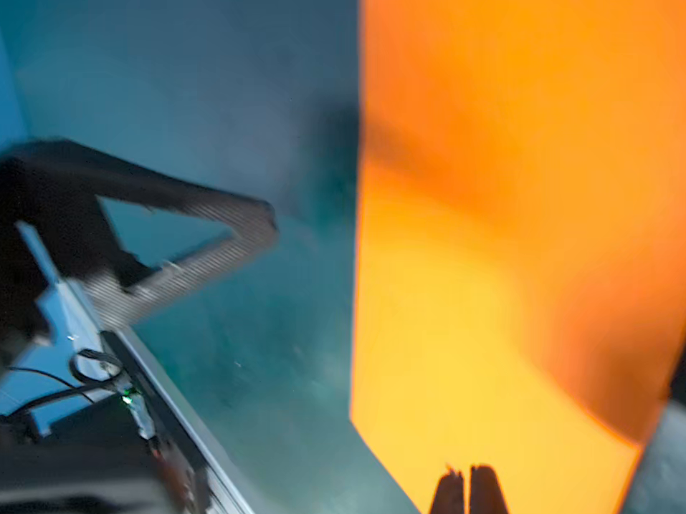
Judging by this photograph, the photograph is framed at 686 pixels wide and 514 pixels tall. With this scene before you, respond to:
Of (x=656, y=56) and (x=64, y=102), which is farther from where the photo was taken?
(x=64, y=102)

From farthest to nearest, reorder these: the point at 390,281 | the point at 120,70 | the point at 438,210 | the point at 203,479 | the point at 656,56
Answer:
the point at 203,479
the point at 120,70
the point at 390,281
the point at 438,210
the point at 656,56

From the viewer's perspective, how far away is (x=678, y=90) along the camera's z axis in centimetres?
7.2

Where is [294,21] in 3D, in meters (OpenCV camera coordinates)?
(-0.014, -0.070, 0.156)

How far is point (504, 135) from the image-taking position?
0.342 feet

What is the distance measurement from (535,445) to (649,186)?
0.074 m

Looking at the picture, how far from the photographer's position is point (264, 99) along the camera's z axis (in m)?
0.184

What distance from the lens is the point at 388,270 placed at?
154mm

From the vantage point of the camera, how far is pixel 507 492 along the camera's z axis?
0.138 metres

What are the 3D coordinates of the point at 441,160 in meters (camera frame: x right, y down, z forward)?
(0.027, -0.024, 0.122)

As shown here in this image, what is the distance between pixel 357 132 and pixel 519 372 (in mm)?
80

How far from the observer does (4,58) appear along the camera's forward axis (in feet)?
1.863

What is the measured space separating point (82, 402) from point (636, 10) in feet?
2.080

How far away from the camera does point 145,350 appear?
1.519ft

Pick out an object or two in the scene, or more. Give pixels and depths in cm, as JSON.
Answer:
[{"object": "sheet", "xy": [544, 124], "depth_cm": 9.5}]

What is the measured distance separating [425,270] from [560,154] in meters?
0.056

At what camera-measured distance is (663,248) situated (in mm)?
82

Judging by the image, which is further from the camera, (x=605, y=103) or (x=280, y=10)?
(x=280, y=10)
